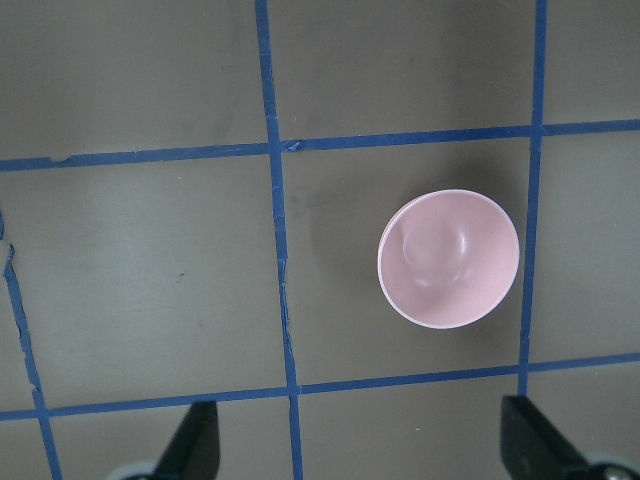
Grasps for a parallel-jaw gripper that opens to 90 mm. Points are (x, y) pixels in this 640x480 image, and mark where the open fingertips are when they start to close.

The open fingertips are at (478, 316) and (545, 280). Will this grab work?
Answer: No

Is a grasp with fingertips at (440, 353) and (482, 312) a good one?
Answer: No

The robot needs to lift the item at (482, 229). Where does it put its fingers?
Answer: [[421, 260], [498, 311]]

